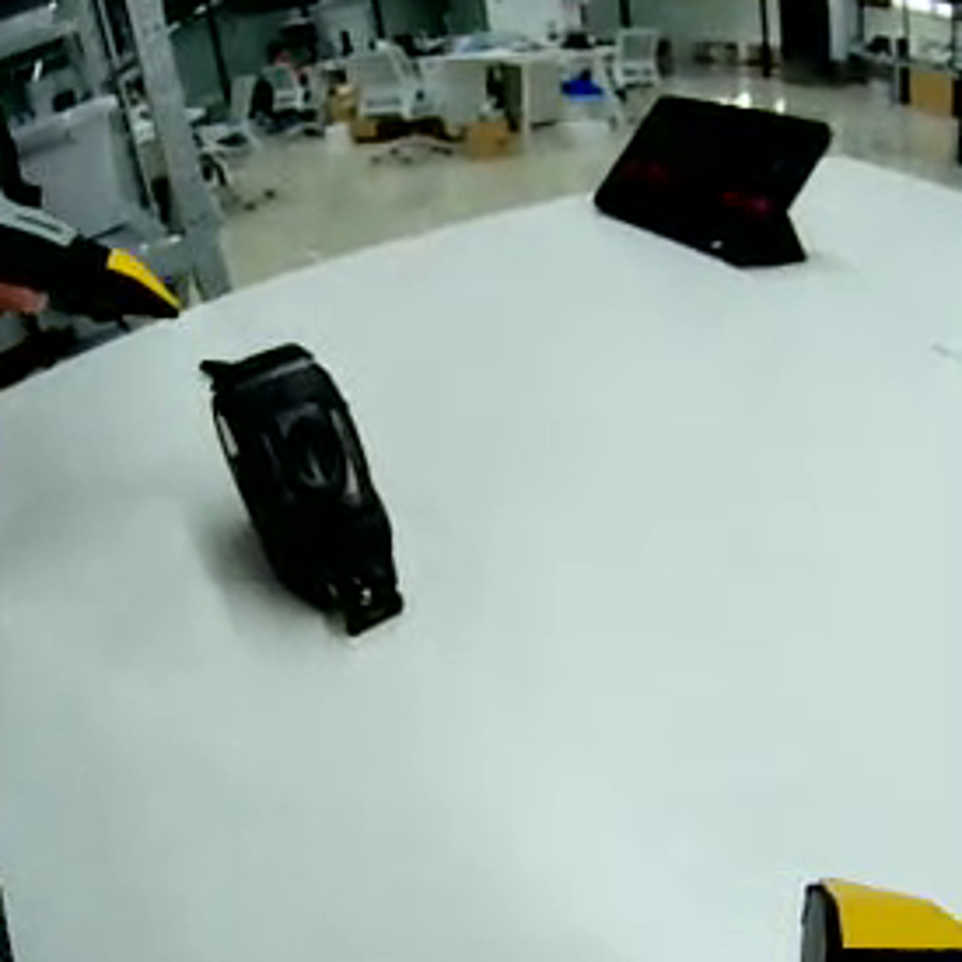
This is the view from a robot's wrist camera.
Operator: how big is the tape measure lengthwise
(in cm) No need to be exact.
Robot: 11 centimetres, roughly.
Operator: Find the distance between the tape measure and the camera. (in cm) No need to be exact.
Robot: Estimated at 27 centimetres.
